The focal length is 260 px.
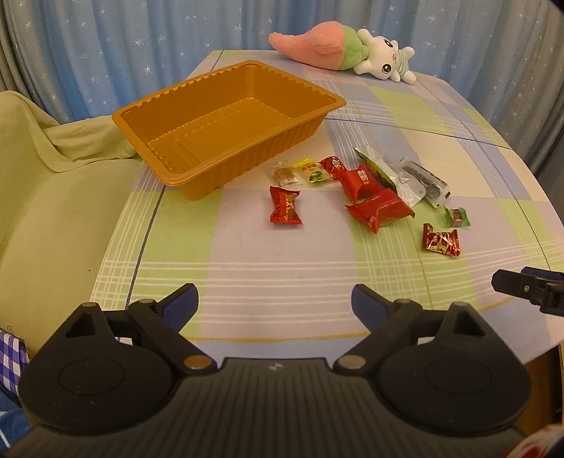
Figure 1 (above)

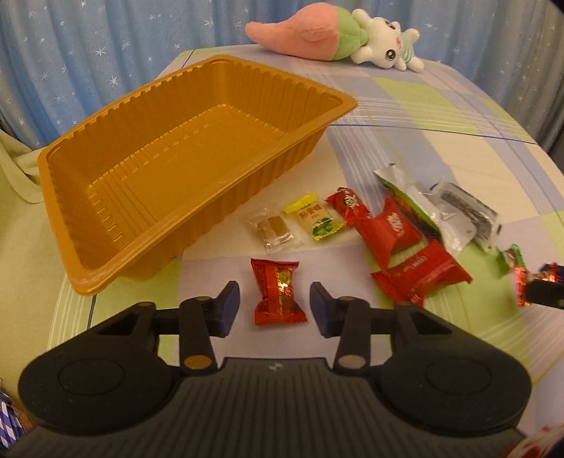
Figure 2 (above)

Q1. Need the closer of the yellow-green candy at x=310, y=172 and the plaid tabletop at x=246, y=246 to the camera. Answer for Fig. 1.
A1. the plaid tabletop

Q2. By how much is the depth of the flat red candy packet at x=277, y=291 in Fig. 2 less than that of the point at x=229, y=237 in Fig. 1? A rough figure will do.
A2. 10 cm

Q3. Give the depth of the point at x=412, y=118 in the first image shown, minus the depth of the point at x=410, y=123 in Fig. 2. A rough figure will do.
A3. 13 cm

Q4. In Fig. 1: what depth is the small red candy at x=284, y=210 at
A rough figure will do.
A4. about 27 cm

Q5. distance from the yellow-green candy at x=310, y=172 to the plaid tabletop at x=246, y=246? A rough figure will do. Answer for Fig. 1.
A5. about 12 cm

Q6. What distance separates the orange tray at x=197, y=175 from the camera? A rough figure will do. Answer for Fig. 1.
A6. about 23 cm

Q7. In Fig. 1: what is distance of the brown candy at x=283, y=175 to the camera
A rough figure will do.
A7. about 31 cm

